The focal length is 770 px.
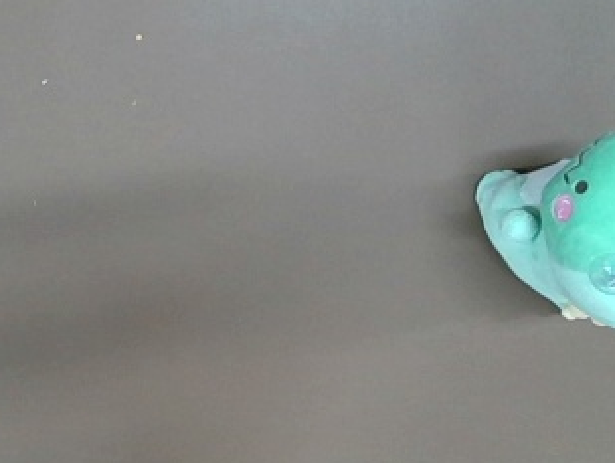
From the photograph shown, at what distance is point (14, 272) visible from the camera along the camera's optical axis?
61.7cm

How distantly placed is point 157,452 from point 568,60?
0.466m

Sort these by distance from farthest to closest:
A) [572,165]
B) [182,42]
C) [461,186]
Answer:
[461,186] > [182,42] > [572,165]

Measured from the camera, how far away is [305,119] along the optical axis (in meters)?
0.606

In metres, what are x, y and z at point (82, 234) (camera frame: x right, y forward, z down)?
(-0.185, 0.614, 0.002)

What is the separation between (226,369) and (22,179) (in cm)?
23.2

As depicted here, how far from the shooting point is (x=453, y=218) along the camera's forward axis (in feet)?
2.072

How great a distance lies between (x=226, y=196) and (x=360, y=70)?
145 millimetres

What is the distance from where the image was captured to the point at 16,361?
2.082ft

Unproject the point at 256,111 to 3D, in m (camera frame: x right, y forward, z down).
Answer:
(-0.041, 0.602, -0.094)

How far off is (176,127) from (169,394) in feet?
0.750

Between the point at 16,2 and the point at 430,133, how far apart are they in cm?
33.8

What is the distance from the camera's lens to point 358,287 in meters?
0.639

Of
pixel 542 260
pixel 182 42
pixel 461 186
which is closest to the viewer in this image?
pixel 542 260

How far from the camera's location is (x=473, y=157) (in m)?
0.621

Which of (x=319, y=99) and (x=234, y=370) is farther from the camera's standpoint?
(x=234, y=370)

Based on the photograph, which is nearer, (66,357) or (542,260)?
(542,260)

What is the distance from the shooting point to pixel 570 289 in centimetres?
50.9

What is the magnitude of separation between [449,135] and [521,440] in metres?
0.271

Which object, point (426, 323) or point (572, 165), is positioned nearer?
point (572, 165)

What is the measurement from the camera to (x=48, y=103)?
58.8cm

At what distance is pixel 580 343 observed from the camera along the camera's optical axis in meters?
0.663

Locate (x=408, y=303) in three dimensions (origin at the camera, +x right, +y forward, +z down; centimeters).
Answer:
(8.1, 64.5, 5.9)
